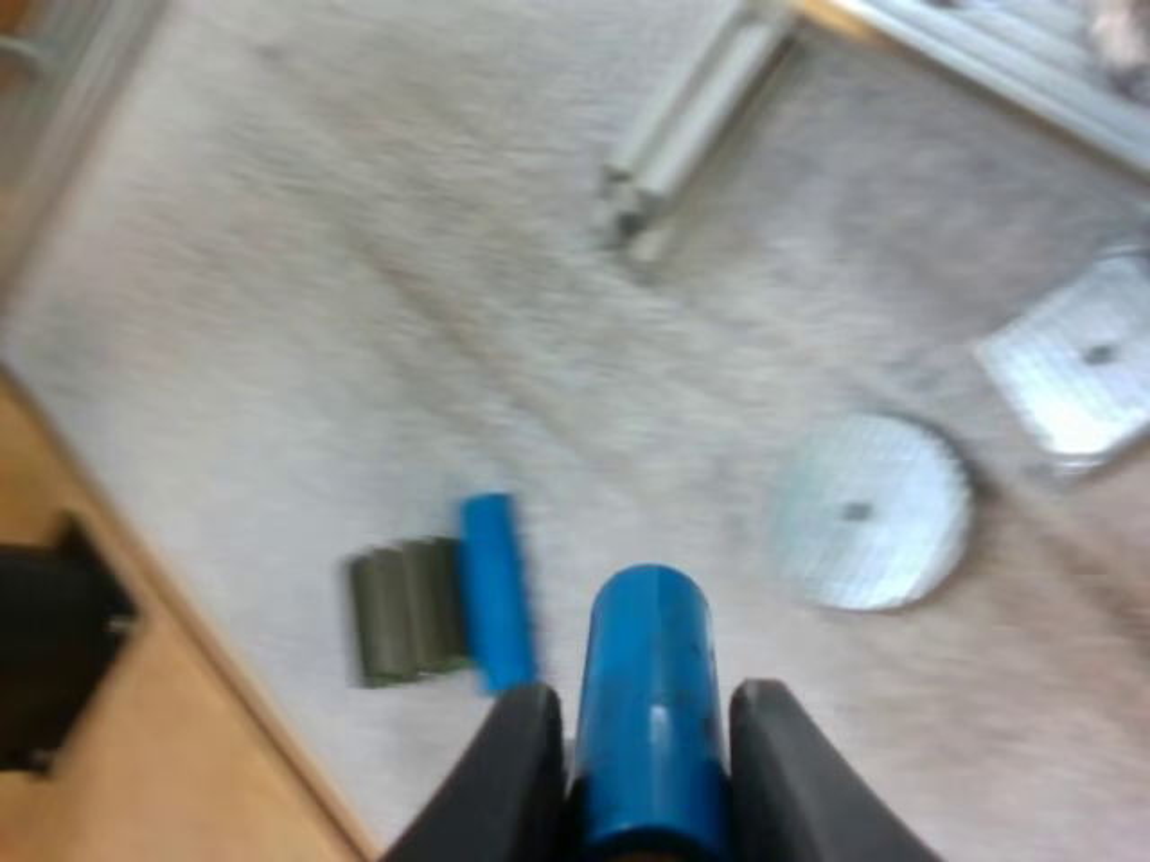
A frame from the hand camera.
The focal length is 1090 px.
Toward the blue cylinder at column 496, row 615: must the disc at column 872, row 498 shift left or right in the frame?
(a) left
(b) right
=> (a)
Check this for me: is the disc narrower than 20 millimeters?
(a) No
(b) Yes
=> (a)
